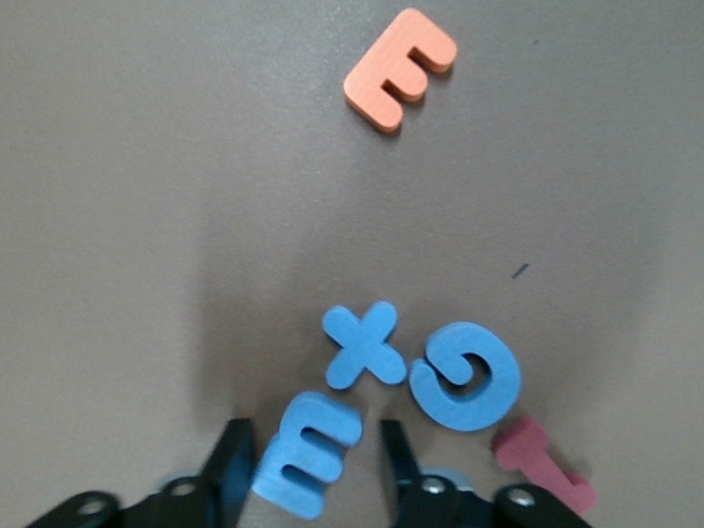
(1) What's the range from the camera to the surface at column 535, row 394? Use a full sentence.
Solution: The distance from the camera to the surface at column 535, row 394 is 0.151 m.
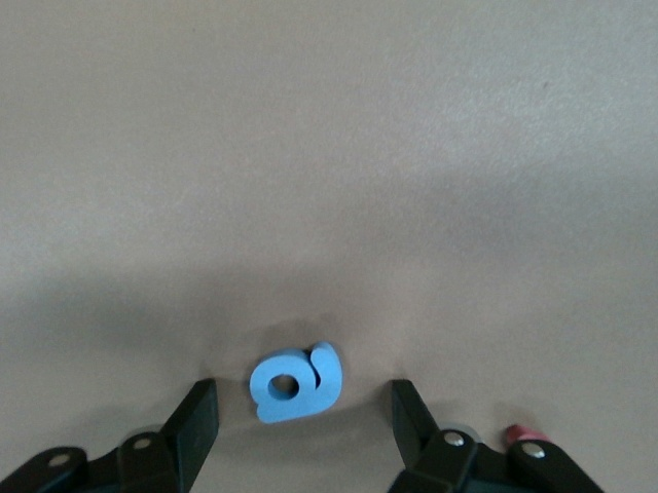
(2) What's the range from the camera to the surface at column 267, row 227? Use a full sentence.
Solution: The distance from the camera to the surface at column 267, row 227 is 0.145 m.
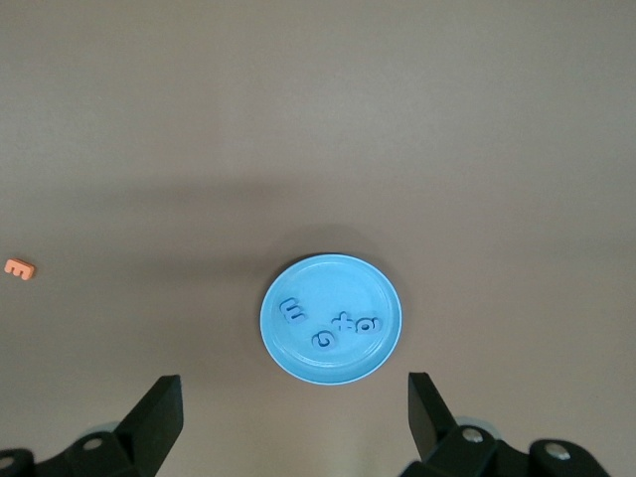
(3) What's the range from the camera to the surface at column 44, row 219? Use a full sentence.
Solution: The distance from the camera to the surface at column 44, row 219 is 0.512 m.
